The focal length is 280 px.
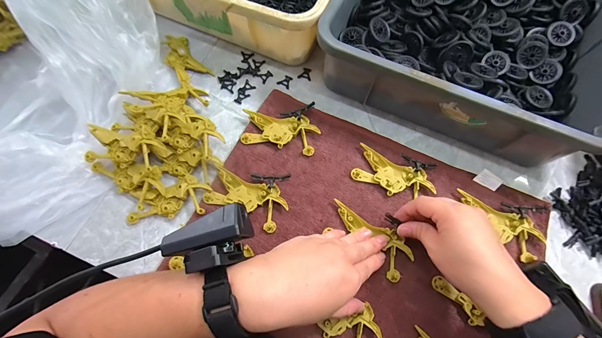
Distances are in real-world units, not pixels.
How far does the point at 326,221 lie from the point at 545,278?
214mm

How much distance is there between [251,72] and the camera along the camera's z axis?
422 millimetres

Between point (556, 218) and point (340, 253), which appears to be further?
point (556, 218)

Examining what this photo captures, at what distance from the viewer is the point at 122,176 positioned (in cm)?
34.6

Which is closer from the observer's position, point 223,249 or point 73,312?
point 223,249

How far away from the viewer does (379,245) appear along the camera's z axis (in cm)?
31.3

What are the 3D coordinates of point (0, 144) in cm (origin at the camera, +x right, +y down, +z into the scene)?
(-31.2, -2.6, 28.9)

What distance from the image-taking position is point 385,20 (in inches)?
16.44

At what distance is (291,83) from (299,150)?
114mm

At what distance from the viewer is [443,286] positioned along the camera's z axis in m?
0.314

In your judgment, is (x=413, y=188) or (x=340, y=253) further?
(x=413, y=188)

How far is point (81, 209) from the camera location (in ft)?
1.119

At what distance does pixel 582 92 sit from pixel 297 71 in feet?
1.260

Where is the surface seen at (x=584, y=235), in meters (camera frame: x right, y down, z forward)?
(0.346, 0.082, 0.340)

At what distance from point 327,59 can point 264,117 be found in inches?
4.66

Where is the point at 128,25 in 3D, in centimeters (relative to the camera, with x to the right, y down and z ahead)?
(-21.5, -17.9, 34.6)

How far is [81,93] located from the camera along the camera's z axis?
0.344 meters

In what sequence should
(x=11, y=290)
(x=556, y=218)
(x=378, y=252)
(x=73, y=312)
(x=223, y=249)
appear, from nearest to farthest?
(x=223, y=249), (x=73, y=312), (x=378, y=252), (x=556, y=218), (x=11, y=290)

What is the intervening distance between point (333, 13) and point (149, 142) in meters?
0.276

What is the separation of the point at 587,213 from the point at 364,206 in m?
0.276

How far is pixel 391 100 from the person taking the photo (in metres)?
0.375

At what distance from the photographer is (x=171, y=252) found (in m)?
0.223

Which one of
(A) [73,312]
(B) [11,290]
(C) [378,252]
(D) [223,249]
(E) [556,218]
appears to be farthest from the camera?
(B) [11,290]
